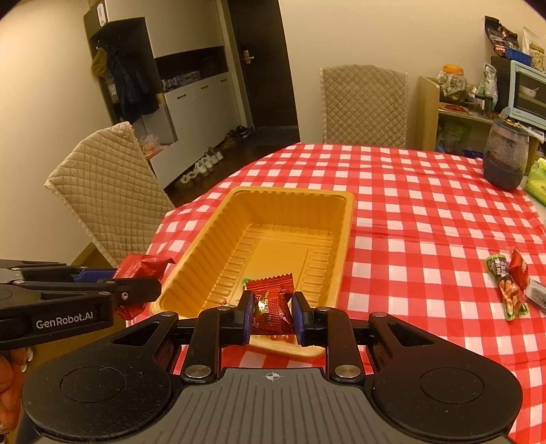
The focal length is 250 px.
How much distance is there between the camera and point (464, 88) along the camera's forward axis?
798mm

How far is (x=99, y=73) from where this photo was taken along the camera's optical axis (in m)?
1.446

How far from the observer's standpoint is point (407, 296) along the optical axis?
306 millimetres

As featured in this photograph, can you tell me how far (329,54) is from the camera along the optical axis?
3.692ft

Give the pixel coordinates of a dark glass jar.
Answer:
[505, 157]

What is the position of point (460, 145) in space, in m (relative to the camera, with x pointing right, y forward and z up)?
(1.086, 1.103, 0.520)

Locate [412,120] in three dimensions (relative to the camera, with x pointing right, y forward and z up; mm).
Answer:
(789, 1170, 647)

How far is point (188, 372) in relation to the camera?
5.6cm

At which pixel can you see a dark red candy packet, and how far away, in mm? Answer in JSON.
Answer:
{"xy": [271, 308], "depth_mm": 133}

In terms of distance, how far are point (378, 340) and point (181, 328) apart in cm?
7.0

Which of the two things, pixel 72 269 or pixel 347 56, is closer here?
pixel 72 269

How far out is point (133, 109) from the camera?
1772 mm

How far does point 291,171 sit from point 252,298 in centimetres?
52.1

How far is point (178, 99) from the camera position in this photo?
2057 millimetres

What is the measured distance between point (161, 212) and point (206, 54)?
241.2 cm

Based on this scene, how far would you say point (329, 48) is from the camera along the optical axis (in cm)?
110.2

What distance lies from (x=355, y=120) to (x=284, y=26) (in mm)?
705

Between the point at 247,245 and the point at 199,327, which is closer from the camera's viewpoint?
the point at 199,327

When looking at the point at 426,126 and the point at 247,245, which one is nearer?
the point at 247,245
